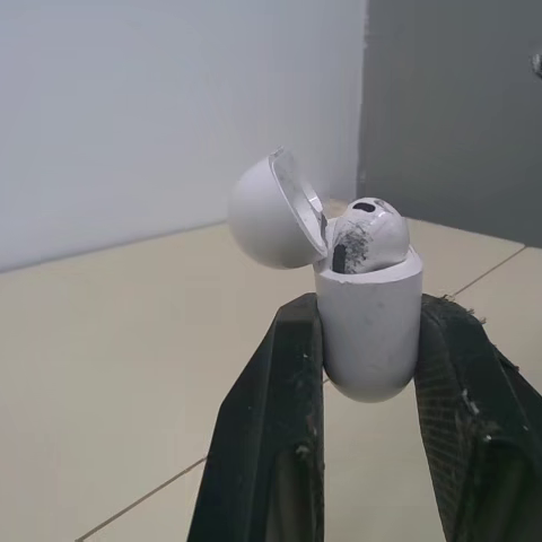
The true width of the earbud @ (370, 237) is 1.3 cm.
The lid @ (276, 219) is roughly 1.7 cm across.
